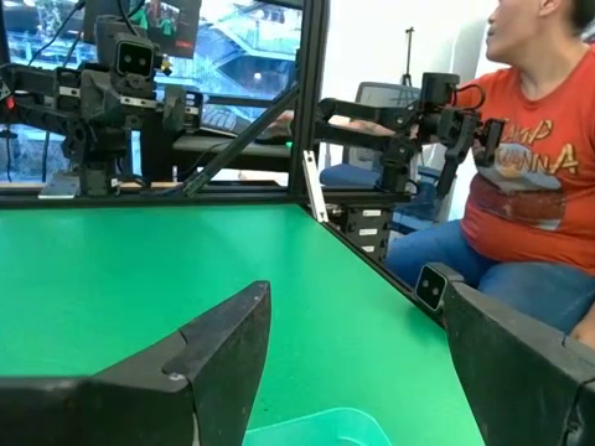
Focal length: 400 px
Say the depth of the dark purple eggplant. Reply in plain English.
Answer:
This photo doesn't show any dark purple eggplant.
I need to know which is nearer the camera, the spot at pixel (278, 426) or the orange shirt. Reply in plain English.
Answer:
Between the spot at pixel (278, 426) and the orange shirt, the one more in the foreground is the spot at pixel (278, 426).
